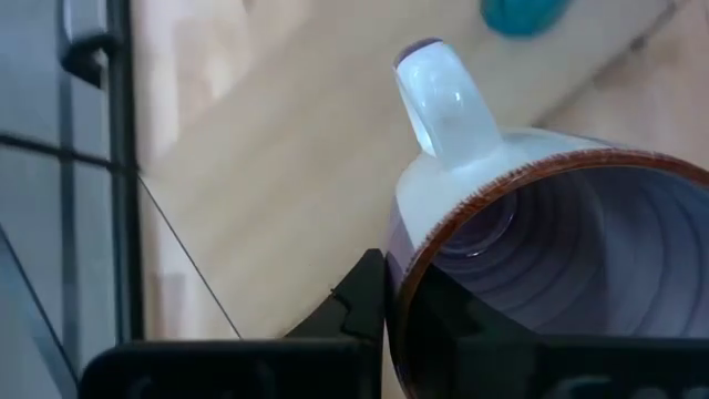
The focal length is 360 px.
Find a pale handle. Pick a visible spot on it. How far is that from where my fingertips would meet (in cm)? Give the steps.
Where the fingertips would meet: pixel (390, 265), depth: about 11.0 cm
Pale handle: pixel (441, 99), depth: about 9.9 cm
Forward = object depth - fingertip depth = 9.9 - 11.0 = -1.1 cm
Right of the fingertips: about 1.3 cm
Down from the fingertips: about -4.8 cm
Straight-line distance = sqrt(forward^2 + right^2 + down^2) = sqrt((-1.1)^2 + 1.3^2 + (-4.8)^2) = 5.1 cm
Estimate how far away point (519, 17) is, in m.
0.255
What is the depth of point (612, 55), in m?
0.263
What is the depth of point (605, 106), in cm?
29.4
